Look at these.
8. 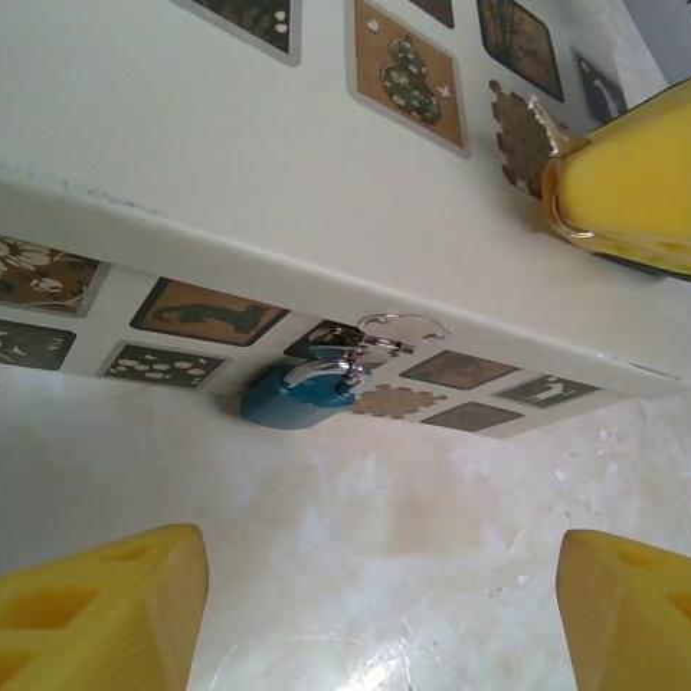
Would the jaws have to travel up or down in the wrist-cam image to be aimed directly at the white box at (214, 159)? up
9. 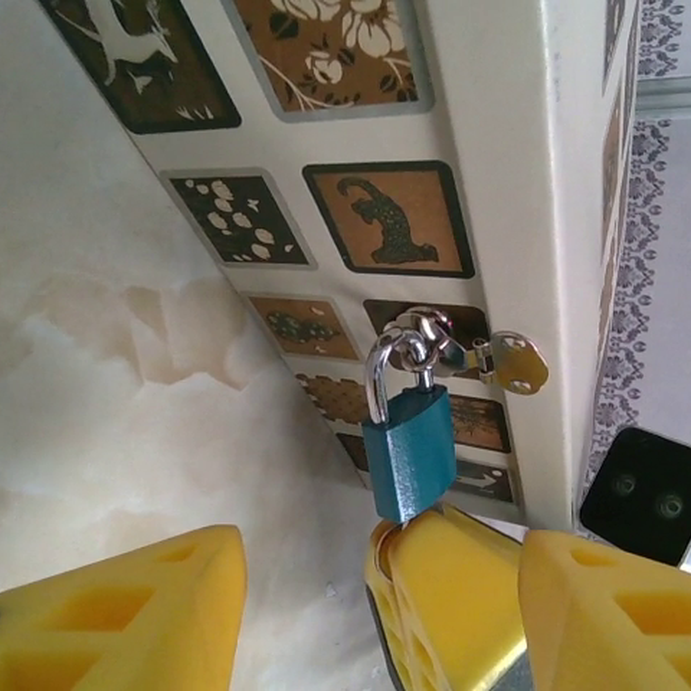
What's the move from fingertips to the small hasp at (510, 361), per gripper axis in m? 0.026 to the right; 0.018 up; 0.036 forward
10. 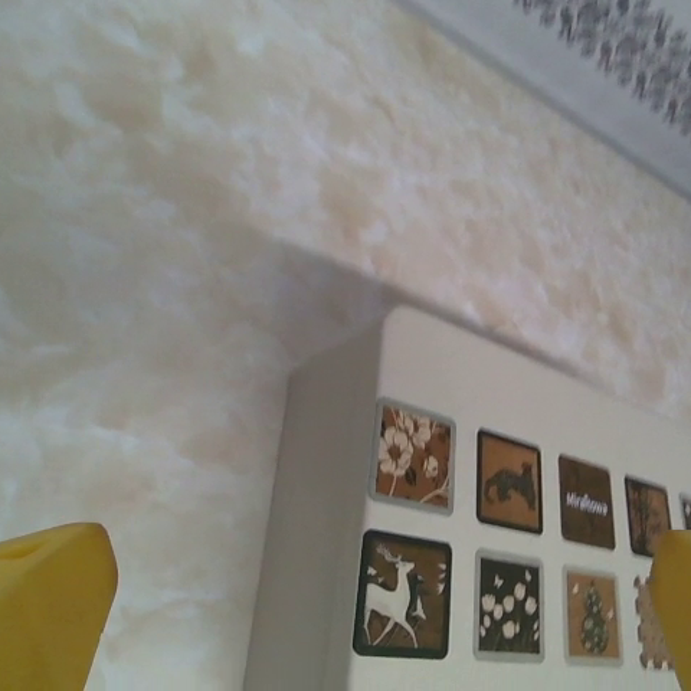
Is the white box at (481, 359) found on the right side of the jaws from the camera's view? Yep
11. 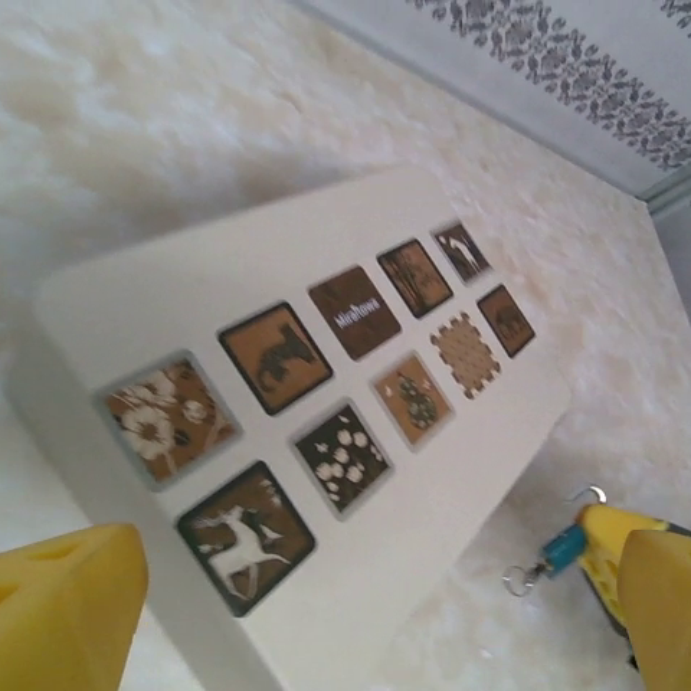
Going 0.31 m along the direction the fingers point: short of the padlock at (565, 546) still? Nope
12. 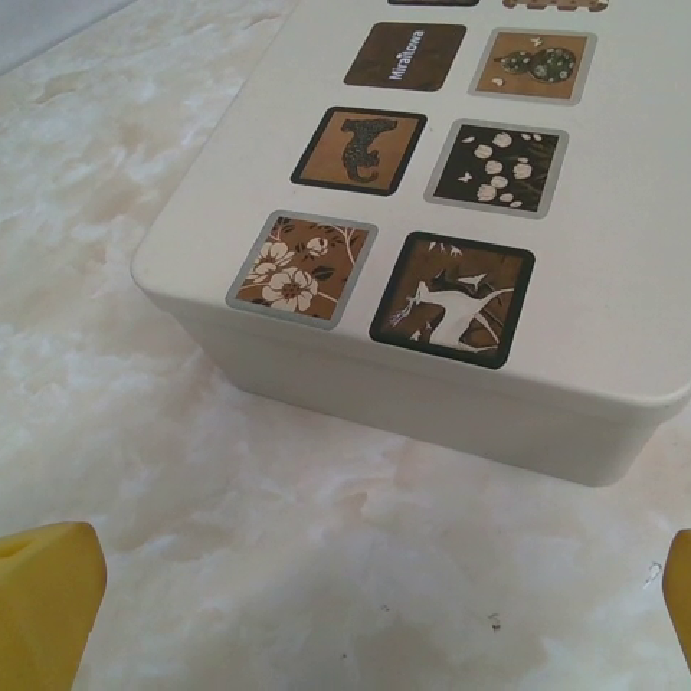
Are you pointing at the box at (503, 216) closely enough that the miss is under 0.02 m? Nope
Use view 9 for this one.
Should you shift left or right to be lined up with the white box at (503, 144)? right
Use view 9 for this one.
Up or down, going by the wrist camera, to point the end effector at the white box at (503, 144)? up
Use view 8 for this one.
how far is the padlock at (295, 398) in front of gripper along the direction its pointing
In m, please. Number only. 0.058
